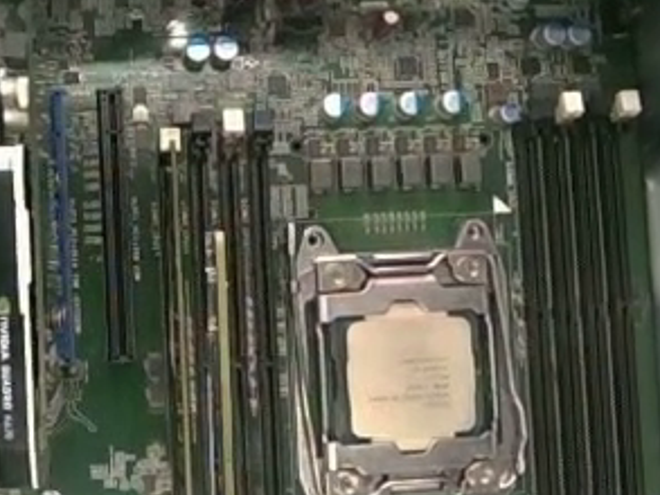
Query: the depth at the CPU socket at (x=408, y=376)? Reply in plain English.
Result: The range from the camera to the CPU socket at (x=408, y=376) is 30.6 cm.
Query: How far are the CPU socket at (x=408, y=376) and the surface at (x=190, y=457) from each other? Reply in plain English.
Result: The straight-line distance between the CPU socket at (x=408, y=376) and the surface at (x=190, y=457) is 7.7 cm.
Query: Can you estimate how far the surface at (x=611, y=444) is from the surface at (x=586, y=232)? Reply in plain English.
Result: The distance from the surface at (x=586, y=232) to the surface at (x=611, y=444) is 7.3 cm.
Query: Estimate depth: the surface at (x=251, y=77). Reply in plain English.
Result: From where the picture was taken, the surface at (x=251, y=77) is about 30.3 cm away.
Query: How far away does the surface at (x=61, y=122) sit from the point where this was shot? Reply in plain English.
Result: Looking through the camera, the surface at (x=61, y=122) is about 28.7 cm away.
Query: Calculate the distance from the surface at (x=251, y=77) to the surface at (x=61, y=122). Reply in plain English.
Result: The surface at (x=61, y=122) lies at a distance from the surface at (x=251, y=77) of about 6.6 cm.
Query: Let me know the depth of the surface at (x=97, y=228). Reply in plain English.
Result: The camera depth at the surface at (x=97, y=228) is 28.8 cm.
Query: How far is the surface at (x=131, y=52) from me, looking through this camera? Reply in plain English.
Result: The photo places the surface at (x=131, y=52) at a depth of 29.3 cm.
